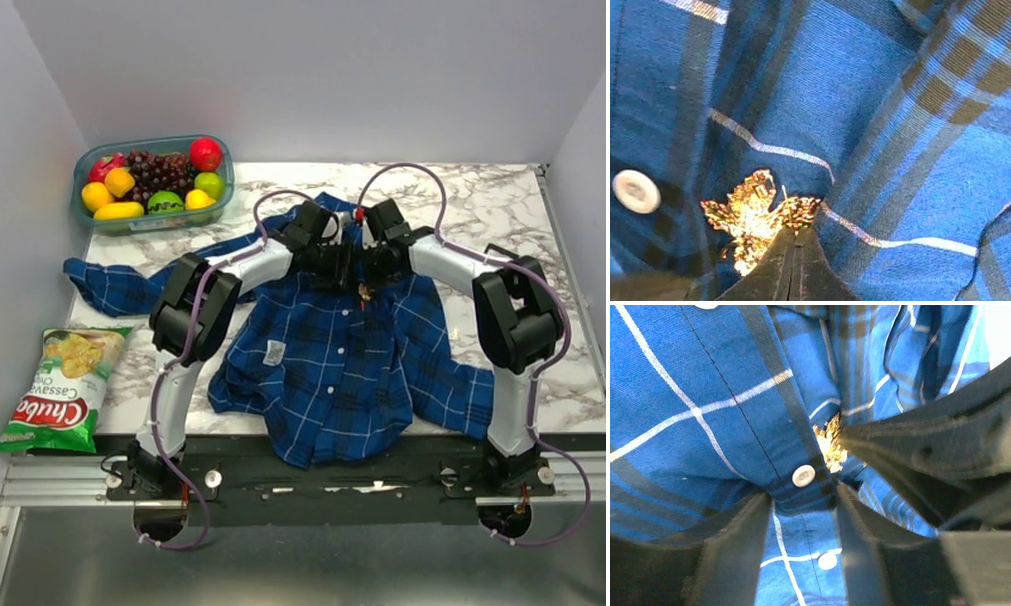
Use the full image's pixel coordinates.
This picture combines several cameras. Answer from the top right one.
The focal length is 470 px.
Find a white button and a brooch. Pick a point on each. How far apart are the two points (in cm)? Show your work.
White button: at (638, 189), depth ≈ 13.0 cm
Brooch: at (750, 220), depth ≈ 14.5 cm
Gap in the image plane ≈ 3.1 cm
Depth gap = 14.5 − 13.0 = 1.5 cm
Total distance = √(gap in the image plane² + depth gap²) = √(3.1² + 1.5²) = 3.4 cm
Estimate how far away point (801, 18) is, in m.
0.120
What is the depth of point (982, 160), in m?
0.124
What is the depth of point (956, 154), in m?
0.121
